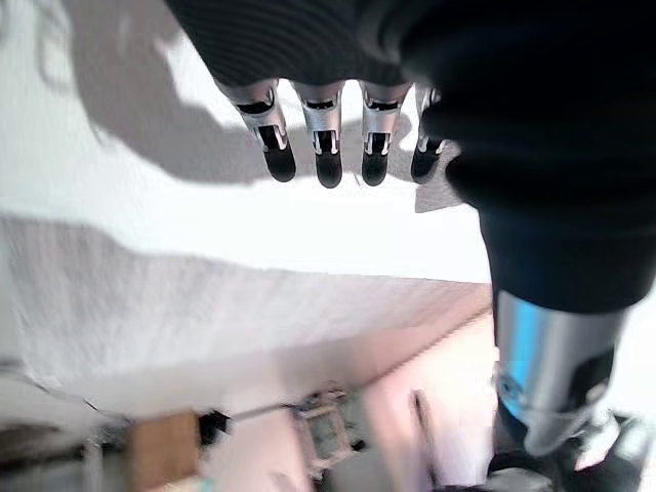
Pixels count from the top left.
How far does the point at x=145, y=56 lie from the point of view of this shot in mm? 167mm
Distance of the point at x=519, y=247 from the lens in mm? 71mm
How far away from the viewer does the point at x=600, y=356 sit in mm? 93mm
How far from the camera would you say the point at x=151, y=167 is in mm? 220mm
What's the depth of the point at x=570, y=256 in this frame in mm? 68mm
